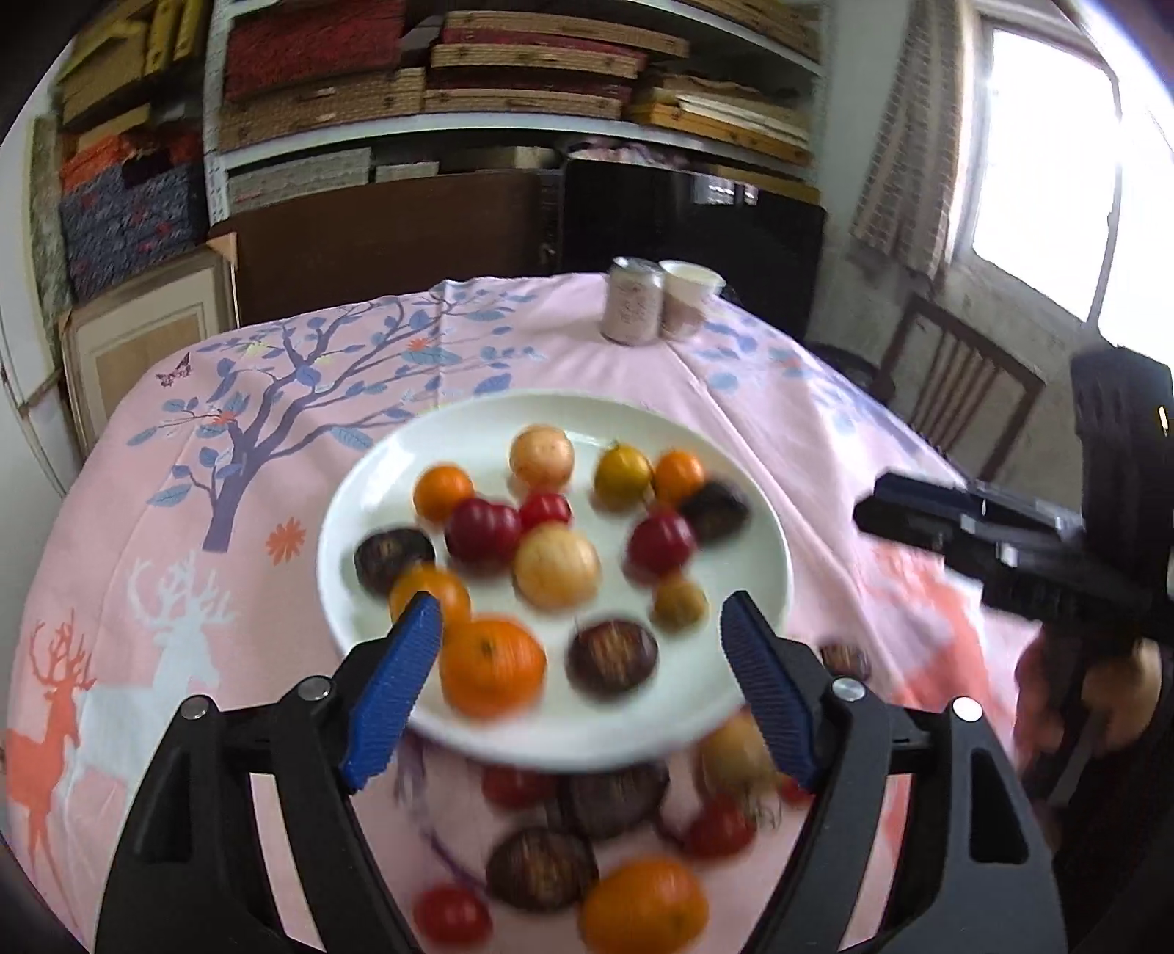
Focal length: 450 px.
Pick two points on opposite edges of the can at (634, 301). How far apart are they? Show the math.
Actual span ≈ 6.1 cm
Opposite edges: (607, 298), (662, 306)
Apparent span = √((662 − 607)² + (306 − 298)²) = 56 px
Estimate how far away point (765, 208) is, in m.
1.147
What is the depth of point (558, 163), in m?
1.097
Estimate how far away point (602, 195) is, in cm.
99.5
